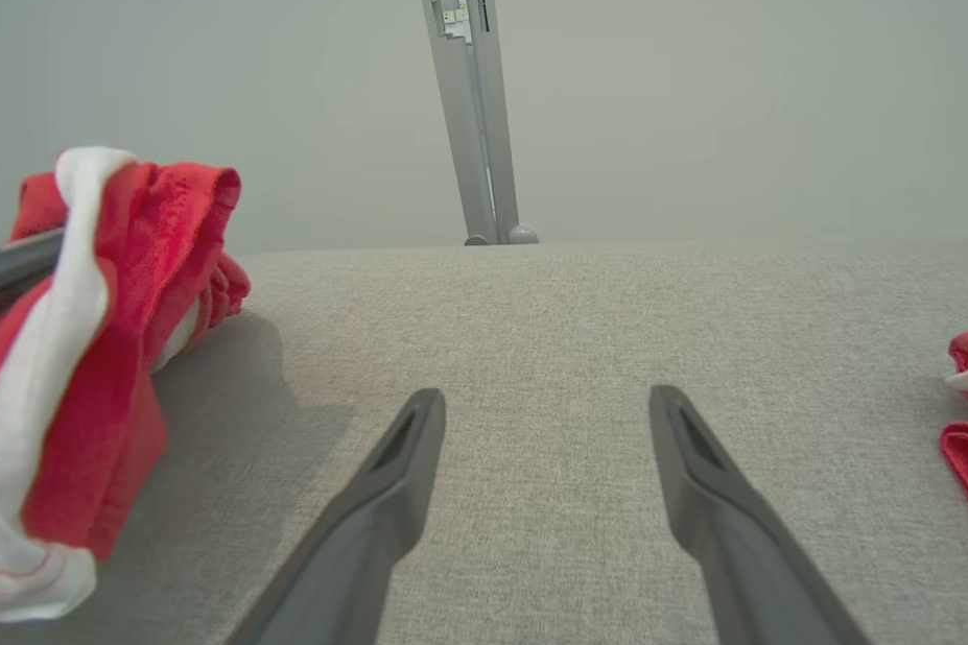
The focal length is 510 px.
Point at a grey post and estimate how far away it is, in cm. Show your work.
Pixel: (478, 113)
Opposite edges: (445, 121), (507, 110)
Span in pixels = √((507 − 445)² + (121 − 110)²) = 63 px
Actual span ≈ 7.0 cm
Depth = focal length × actual span ÷ span in pixels = 510 × 7.0 ÷ 63 = 56.7 cm
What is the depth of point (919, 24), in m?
0.436
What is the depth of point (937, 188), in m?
0.513
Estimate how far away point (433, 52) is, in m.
0.521
